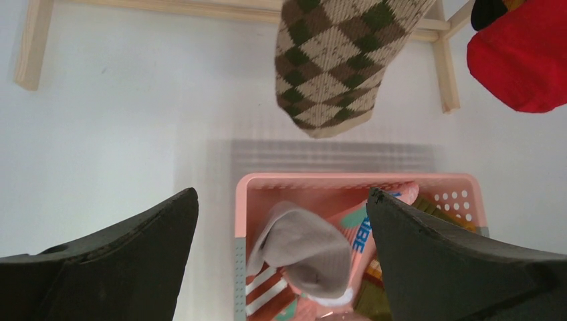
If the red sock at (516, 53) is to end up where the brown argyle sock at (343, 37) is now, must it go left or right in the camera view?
left
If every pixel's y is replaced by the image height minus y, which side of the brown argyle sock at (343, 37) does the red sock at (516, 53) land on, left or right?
right
